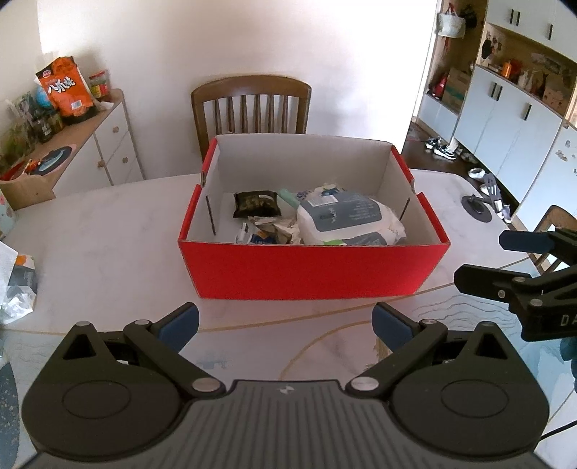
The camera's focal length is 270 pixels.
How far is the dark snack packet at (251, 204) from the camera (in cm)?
39.9
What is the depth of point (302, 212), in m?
0.285
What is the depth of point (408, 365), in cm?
6.5
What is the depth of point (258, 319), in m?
0.302
